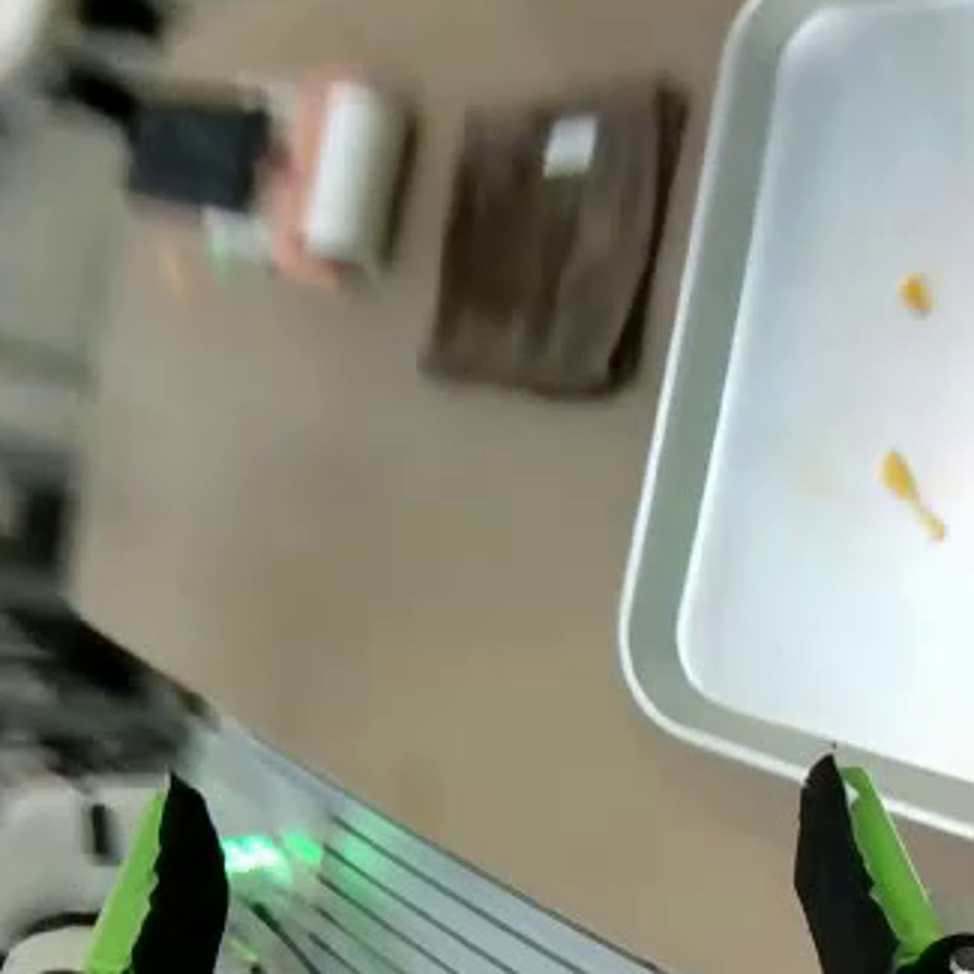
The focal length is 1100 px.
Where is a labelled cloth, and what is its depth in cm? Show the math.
Pixel: (561, 184)
Edges: (525, 389), (578, 97)
Size in pixels = √((578 - 525)² + (389 - 97)²) = 297 px
Real size ≈ 16.6 cm
Distance = focal length × real size / size in pixels = 1100 × 16.6 / 297 = 61.5 cm
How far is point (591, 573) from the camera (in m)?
0.547
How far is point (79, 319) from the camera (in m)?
4.070
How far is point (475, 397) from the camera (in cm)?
63.0
